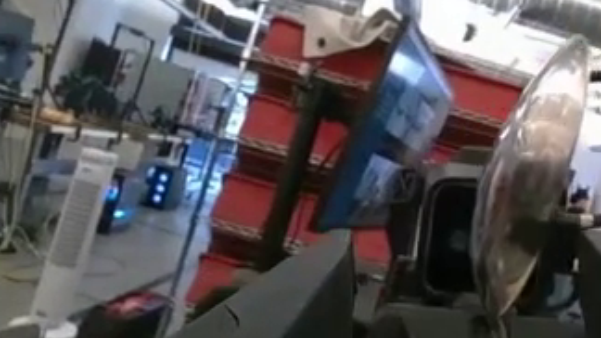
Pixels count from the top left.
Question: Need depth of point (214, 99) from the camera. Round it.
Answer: The camera is 556 centimetres from point (214, 99).

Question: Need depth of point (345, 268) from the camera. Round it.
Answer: The camera is 9 centimetres from point (345, 268).

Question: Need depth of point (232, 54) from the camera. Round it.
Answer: The camera is 563 centimetres from point (232, 54).

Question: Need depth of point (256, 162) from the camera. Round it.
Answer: The camera is 265 centimetres from point (256, 162).

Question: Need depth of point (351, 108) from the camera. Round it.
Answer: The camera is 130 centimetres from point (351, 108).

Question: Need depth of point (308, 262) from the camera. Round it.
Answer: The camera is 9 centimetres from point (308, 262).

